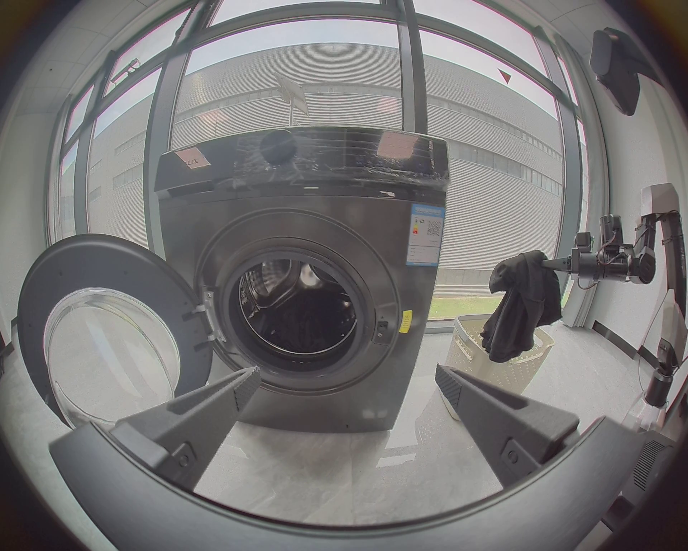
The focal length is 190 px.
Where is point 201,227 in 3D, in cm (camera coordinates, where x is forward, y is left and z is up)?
(29.9, 27.2, 9.2)

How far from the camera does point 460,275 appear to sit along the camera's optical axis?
107.1 cm

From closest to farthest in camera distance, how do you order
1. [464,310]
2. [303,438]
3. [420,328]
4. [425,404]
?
[420,328] < [303,438] < [425,404] < [464,310]

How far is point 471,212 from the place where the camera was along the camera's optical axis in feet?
3.086

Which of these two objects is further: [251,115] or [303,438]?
[251,115]

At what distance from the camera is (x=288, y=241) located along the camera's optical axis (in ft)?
1.053

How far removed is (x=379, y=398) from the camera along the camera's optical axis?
44.9cm

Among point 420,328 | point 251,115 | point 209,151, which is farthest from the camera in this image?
point 251,115

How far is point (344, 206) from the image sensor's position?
0.294 metres

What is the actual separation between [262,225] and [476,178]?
1.208 m

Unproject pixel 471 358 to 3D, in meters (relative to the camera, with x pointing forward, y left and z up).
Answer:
(0.487, -0.404, -0.265)

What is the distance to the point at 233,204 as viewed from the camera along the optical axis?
28.7cm

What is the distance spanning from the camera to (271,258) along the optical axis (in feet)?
1.072

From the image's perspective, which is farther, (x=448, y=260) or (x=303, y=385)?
(x=448, y=260)

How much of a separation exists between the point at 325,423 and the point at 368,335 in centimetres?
36.6

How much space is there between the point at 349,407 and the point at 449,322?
948 mm

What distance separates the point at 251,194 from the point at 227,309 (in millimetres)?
243

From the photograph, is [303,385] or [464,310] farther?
[464,310]

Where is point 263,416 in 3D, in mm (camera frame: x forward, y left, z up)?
(481, 259, -455)

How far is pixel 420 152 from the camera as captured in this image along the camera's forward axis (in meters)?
0.265

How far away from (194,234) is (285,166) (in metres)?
0.227

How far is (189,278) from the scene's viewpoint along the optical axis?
13.11 inches

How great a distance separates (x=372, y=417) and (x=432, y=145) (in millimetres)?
697
